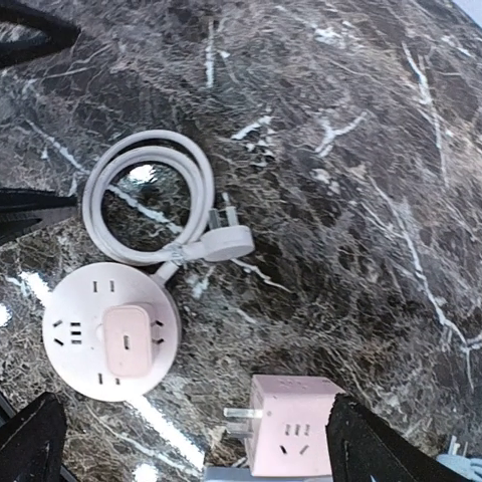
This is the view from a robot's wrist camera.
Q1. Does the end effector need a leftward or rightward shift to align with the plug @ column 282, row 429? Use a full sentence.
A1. Aligning the TCP with the plug @ column 282, row 429 requires a shift to the right.

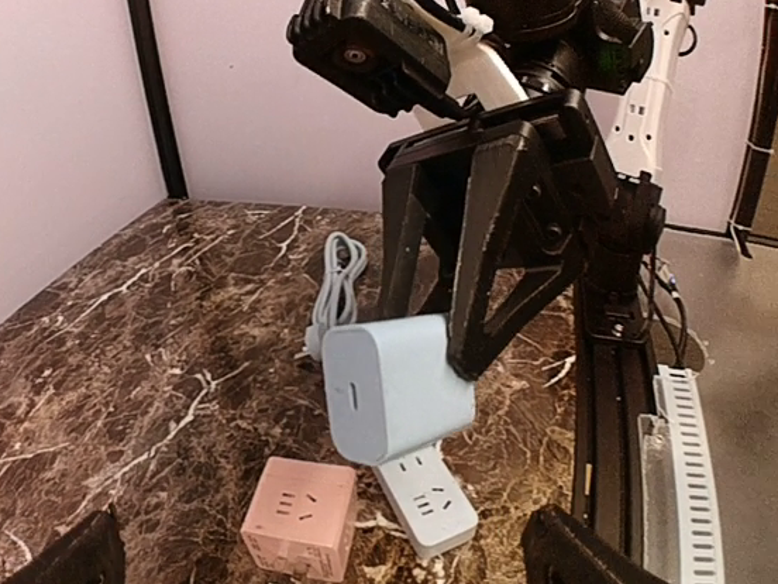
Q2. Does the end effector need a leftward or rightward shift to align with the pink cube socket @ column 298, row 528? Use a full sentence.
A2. Aligning the TCP with the pink cube socket @ column 298, row 528 requires a shift to the left.

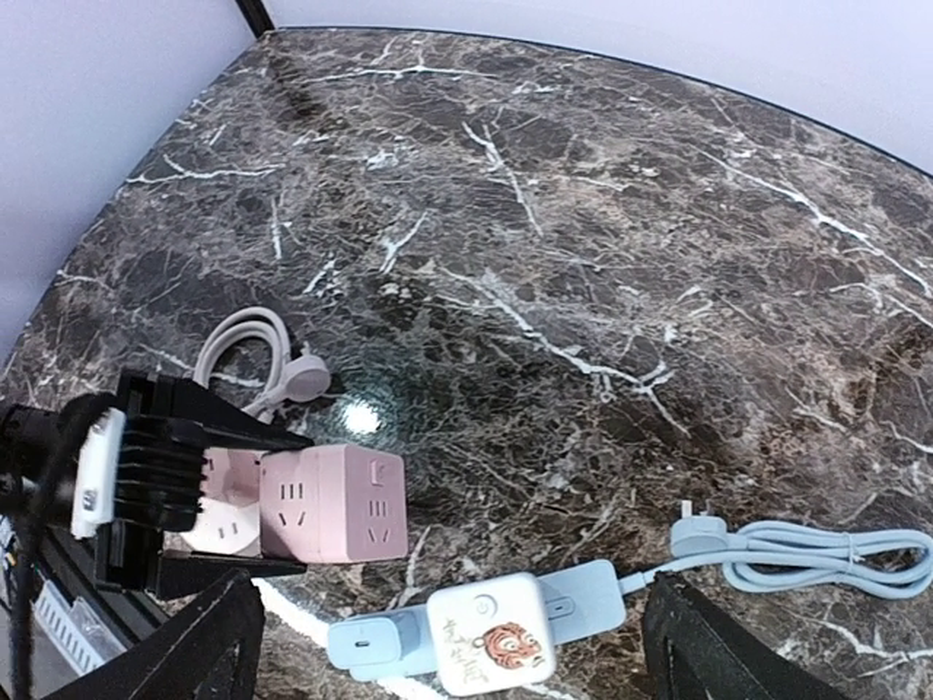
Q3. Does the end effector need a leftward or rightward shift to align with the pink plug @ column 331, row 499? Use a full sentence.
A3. Aligning the TCP with the pink plug @ column 331, row 499 requires a shift to the left.

